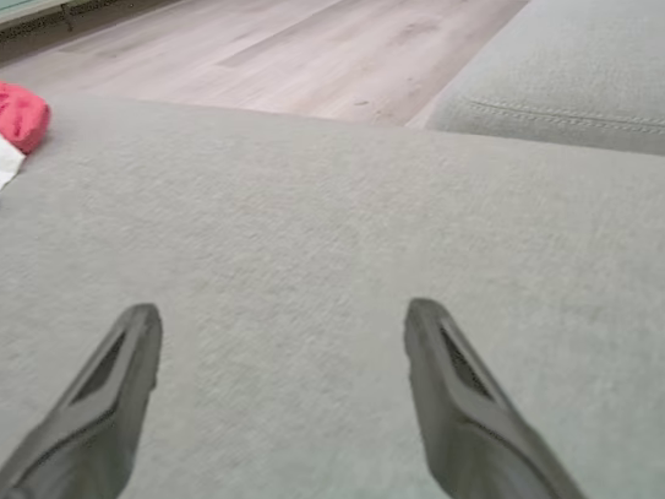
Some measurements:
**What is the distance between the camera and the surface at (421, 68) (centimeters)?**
169.5 cm.

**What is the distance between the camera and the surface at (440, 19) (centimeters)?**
209.4 cm.

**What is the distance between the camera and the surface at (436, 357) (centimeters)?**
9.3 cm.

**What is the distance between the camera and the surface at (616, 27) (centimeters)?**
60.7 cm.

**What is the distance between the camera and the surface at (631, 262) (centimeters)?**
24.9 cm.

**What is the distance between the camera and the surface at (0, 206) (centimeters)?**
32.9 cm.

